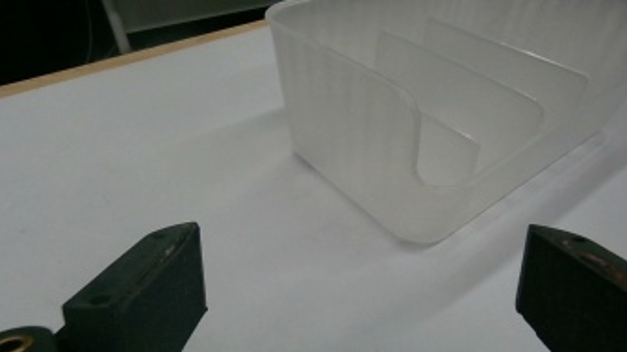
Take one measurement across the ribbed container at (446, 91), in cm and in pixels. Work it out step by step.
Physical size: about 21.4 cm
Edges: (290, 121), (605, 121)
Apparent size = 605 - 290 = 315 px
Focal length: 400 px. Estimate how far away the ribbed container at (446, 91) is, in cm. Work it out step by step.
Depth = focal length * physical size / apparent size = 400 * 21.4 / 315 = 27.2 cm
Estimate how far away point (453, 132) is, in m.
0.195
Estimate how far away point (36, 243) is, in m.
0.226
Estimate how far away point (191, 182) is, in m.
0.262
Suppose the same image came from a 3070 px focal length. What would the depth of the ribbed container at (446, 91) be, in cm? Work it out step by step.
Depth = focal length * physical size / apparent size = 3070 * 21.4 / 315 = 208.6 cm
